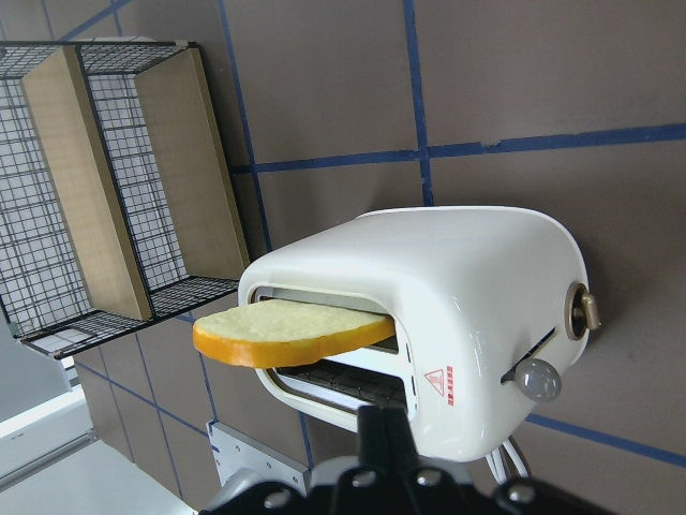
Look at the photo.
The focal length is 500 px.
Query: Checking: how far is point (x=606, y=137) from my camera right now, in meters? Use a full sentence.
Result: Point (x=606, y=137) appears at a camera distance of 0.333m.
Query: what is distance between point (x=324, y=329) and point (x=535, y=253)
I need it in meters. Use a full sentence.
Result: Point (x=324, y=329) and point (x=535, y=253) sit about 0.146m from each other.
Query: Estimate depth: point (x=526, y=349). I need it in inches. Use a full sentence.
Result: From the viewpoint of this photo, point (x=526, y=349) is 11.2in away.
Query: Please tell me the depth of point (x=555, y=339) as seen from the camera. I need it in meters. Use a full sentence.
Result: Along the camera's viewing axis, point (x=555, y=339) is 0.315m out.
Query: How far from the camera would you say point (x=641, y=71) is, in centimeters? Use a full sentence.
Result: Point (x=641, y=71) appears at a camera distance of 30.9cm.
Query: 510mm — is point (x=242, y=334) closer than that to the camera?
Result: yes
